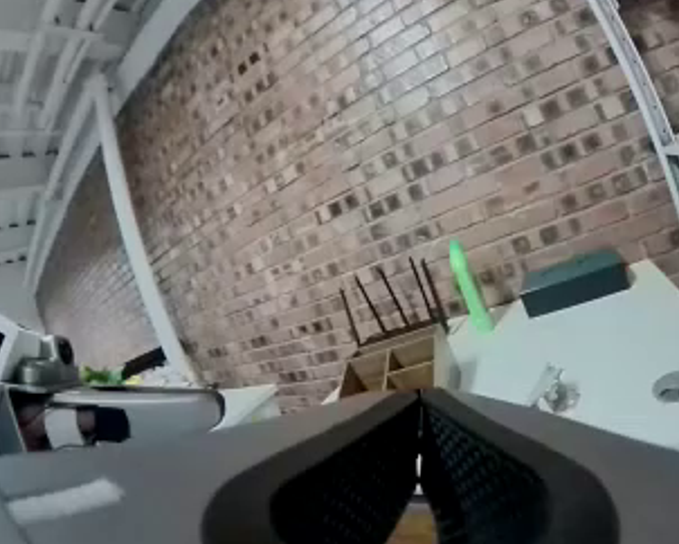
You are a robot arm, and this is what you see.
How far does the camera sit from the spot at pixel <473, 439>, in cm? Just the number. 7.2
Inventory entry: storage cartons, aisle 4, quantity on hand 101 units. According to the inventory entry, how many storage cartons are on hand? There are 101 units of storage cartons on hand.
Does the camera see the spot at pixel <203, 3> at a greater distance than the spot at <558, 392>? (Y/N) Y
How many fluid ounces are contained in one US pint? One US pint contains 16 US fluid ounces.
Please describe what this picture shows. The picture shows a tilted, wide-angle view past dark gripper fingers towards white tables holding a bright green object, a dark box and other items, with a brick wall behind them.
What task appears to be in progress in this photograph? The gripper appears to be positioned near a table with various items, but the specific task is not clear.
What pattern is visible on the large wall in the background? A brick pattern with scattered darker bricks
